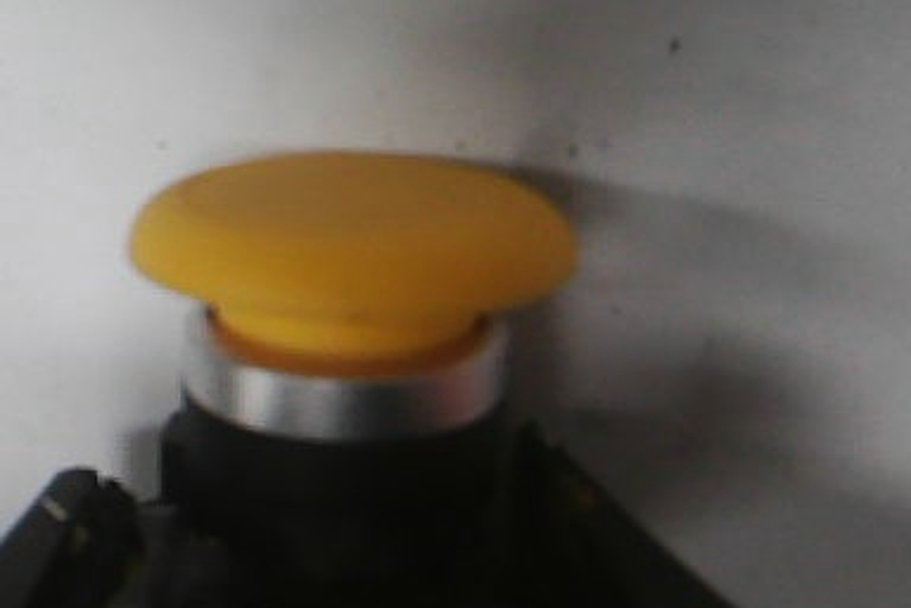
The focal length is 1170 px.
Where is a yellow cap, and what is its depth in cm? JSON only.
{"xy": [333, 260], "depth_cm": 9.7}
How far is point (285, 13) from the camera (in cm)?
12.1
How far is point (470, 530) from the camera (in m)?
0.101
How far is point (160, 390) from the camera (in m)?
0.132
